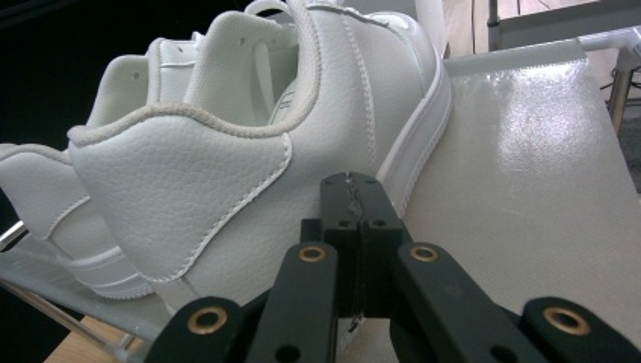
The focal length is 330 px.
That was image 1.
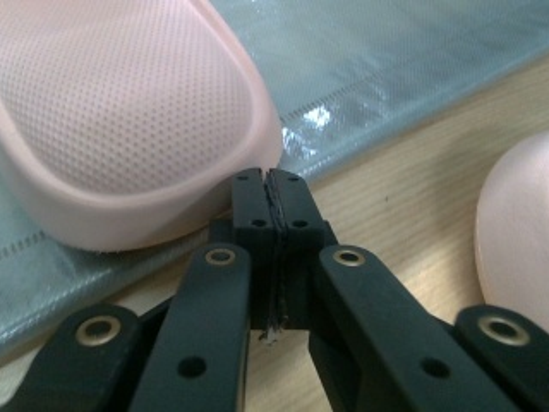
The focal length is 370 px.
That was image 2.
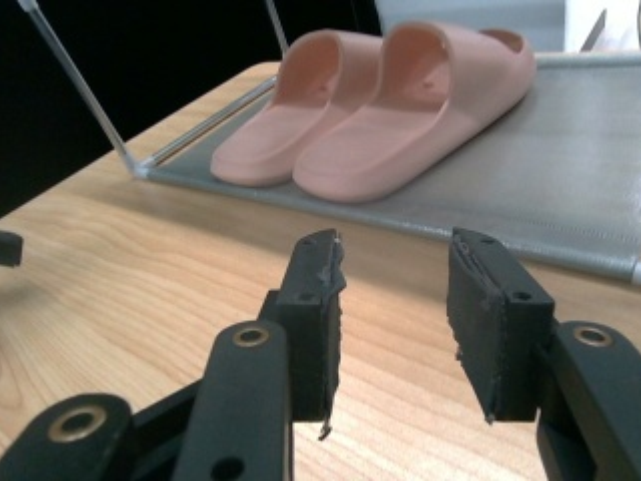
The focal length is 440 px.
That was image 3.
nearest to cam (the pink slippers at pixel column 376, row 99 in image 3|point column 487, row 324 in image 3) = point column 487, row 324 in image 3
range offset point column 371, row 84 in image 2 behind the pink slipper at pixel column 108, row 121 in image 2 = 6.4 centimeters
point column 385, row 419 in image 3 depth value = 18.7 centimeters
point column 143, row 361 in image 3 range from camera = 26.0 centimeters
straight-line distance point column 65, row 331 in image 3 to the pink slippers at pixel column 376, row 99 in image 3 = 28.6 centimeters
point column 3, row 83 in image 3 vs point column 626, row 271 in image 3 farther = point column 3, row 83 in image 3
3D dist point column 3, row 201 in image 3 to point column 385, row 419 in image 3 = 114.9 centimeters
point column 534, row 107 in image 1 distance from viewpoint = 19.8 centimeters
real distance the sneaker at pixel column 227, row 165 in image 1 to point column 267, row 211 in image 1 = 1.8 centimeters
